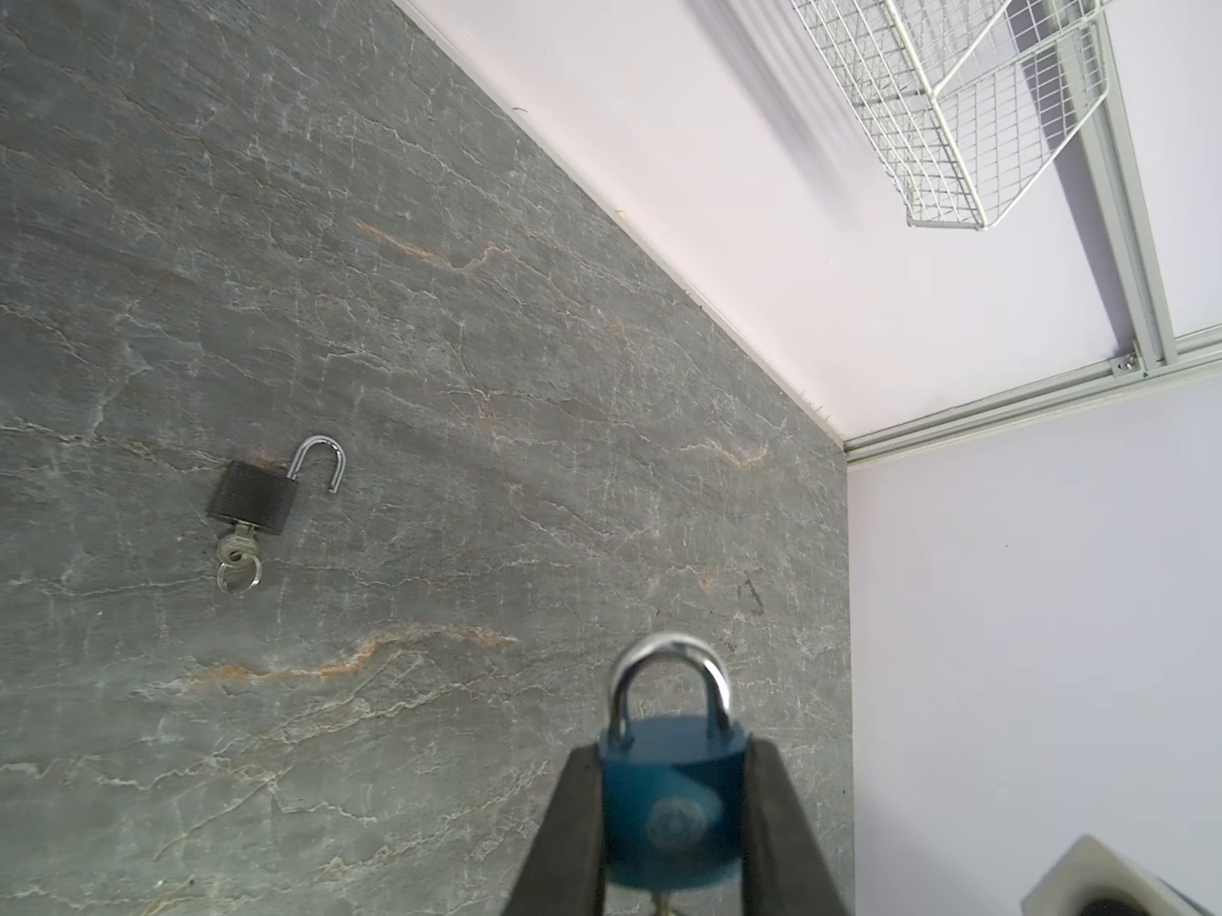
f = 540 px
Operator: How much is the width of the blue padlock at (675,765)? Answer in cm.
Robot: It measures about 2.3 cm.
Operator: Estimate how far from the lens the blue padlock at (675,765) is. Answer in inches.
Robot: It's about 3.4 in away.
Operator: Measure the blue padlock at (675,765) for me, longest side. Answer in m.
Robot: About 0.040 m.
